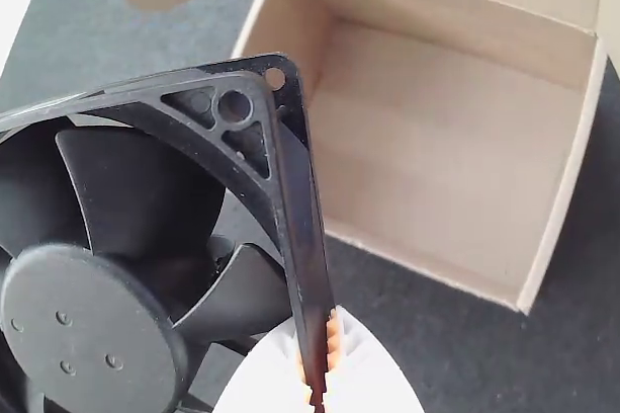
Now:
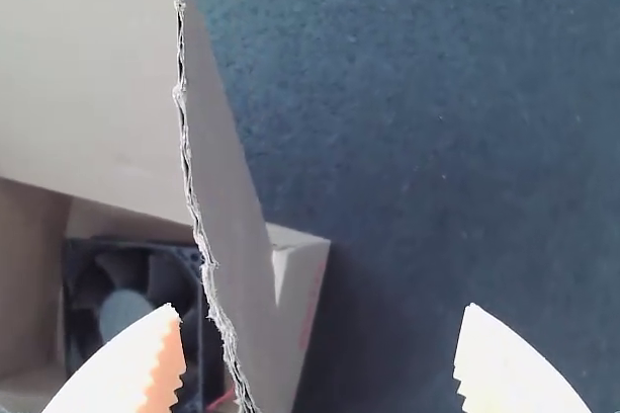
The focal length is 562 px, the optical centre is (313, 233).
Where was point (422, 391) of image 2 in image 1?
out of view
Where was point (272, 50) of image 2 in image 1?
out of view
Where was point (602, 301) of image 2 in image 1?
out of view
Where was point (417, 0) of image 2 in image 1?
out of view
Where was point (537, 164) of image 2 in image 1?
out of view
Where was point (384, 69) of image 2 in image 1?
out of view
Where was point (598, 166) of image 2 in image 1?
out of view
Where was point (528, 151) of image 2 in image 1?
out of view
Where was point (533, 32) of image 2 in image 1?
out of view
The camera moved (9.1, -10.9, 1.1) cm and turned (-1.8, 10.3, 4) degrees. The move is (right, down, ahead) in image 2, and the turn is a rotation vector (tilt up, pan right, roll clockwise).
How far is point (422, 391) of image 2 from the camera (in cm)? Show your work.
Same point in image 1: out of view, so can't triangulate
Depth by eye ≈ 28.2 cm
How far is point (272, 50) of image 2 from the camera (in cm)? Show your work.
Same point in image 1: out of view, so can't triangulate
Depth by eye ≈ 29.9 cm
